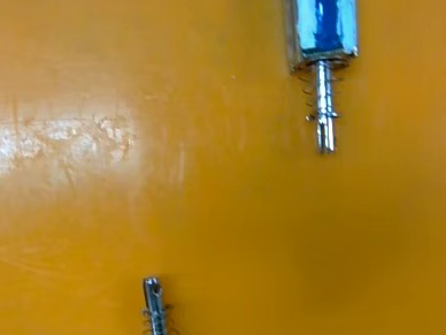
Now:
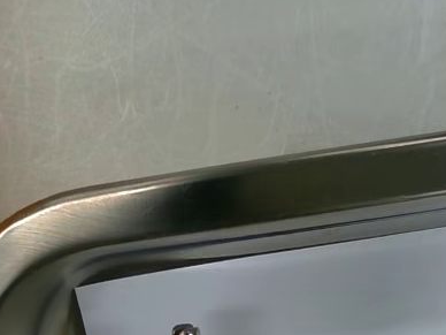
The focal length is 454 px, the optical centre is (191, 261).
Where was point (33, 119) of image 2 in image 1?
out of view
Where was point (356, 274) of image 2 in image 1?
out of view
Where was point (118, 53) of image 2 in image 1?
out of view
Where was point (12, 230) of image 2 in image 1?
out of view
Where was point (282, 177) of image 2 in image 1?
out of view
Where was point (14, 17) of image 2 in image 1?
out of view
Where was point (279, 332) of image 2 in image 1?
out of view
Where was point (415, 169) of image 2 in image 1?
out of view
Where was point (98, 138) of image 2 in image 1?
out of view
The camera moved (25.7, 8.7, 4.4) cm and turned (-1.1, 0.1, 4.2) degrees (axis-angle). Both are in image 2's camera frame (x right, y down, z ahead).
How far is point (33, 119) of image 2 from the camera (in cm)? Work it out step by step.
In image 1: out of view, so can't triangulate
Depth by eye ≈ 10.9 cm
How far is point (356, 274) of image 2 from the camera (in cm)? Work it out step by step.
In image 1: out of view, so can't triangulate
Depth by eye ≈ 11.7 cm
